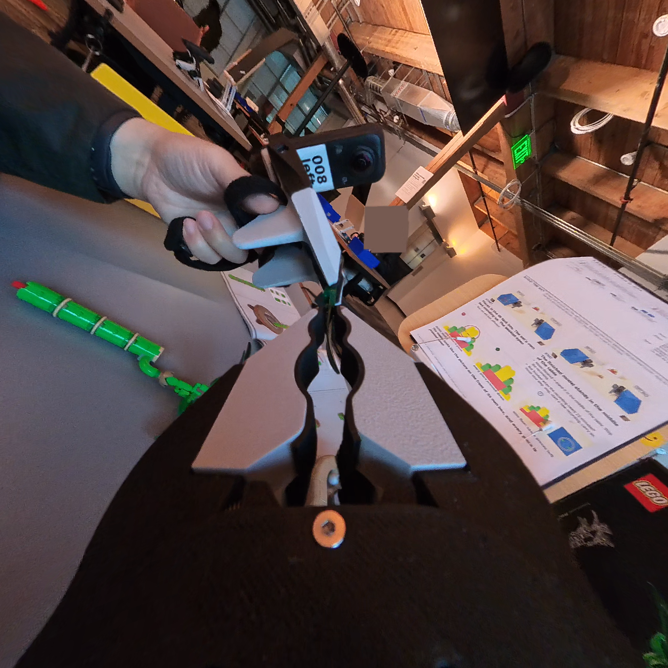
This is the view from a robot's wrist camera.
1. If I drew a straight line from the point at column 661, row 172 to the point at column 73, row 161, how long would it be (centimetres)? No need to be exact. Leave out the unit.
489
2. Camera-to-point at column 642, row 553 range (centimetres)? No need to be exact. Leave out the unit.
23
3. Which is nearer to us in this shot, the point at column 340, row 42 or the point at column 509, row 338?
point at column 509, row 338
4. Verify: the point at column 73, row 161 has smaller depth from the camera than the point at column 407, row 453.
no
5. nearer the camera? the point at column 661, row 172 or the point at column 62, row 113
point at column 62, row 113
